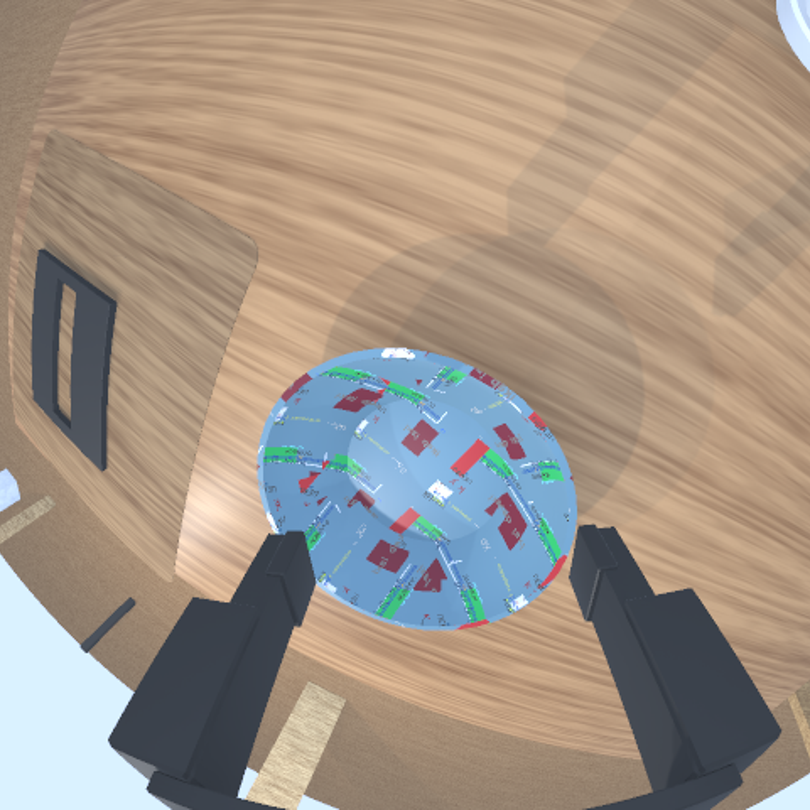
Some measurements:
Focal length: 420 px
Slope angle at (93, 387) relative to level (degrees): 2
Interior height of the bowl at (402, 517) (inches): 1.7
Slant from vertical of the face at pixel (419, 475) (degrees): 90
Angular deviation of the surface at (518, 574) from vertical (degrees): 35
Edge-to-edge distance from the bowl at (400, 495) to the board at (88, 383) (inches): 7.5
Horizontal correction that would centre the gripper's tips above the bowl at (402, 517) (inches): 1.4
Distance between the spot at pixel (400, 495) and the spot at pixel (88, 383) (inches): 11.6
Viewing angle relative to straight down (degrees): 25
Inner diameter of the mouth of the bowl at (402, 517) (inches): 6.2
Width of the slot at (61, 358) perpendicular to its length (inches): 1.6
